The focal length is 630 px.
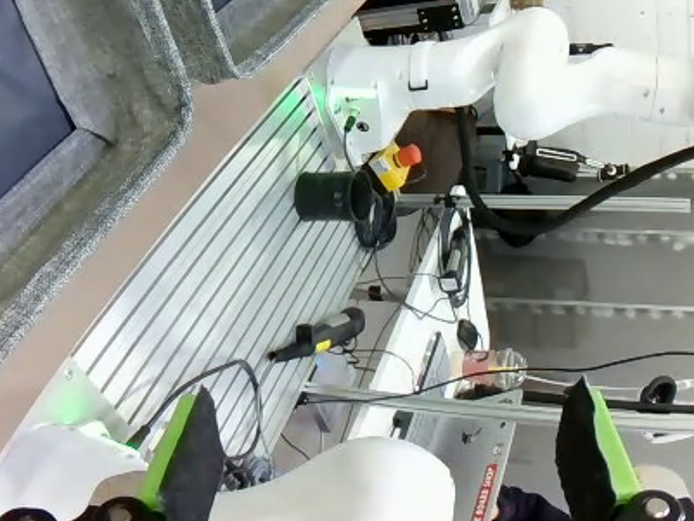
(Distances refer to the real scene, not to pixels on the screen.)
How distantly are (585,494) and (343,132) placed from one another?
3.216 ft

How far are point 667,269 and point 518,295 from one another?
0.87 meters

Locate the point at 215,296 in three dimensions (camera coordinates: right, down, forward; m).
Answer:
(-0.171, 0.048, 0.803)

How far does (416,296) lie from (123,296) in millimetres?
656

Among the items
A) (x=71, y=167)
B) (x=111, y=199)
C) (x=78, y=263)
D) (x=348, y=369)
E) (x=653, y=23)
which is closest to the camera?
(x=78, y=263)

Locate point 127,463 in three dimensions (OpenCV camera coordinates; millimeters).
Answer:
(-199, 184, 528)

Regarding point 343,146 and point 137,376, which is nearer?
point 137,376

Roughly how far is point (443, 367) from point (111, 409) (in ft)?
2.78

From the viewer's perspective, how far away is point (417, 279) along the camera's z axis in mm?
1205

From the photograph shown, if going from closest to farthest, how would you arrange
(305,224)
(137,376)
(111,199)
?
1. (111,199)
2. (137,376)
3. (305,224)

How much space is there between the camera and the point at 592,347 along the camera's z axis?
119.30 inches

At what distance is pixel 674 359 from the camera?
2834 mm

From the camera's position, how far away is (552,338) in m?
3.13

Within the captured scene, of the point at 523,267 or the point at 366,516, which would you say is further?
the point at 523,267

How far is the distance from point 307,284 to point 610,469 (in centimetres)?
92.1

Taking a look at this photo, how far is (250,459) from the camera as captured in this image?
0.87 metres

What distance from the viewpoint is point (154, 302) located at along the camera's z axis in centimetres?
70.0

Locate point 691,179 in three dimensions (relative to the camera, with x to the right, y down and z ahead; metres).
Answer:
(2.211, -0.511, 3.599)

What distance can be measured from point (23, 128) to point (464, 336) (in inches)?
48.71

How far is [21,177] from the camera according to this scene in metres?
0.37

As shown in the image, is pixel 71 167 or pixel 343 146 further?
pixel 343 146

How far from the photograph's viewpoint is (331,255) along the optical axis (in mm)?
1090

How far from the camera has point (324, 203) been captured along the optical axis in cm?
97.4
